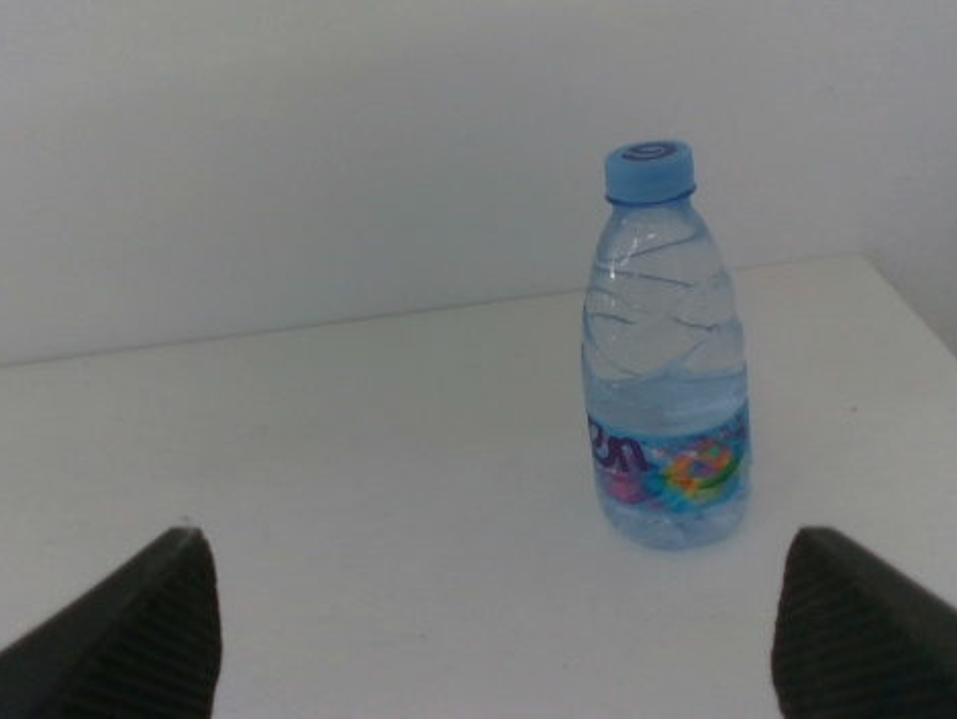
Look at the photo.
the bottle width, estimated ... 5.9 cm
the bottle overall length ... 15.9 cm
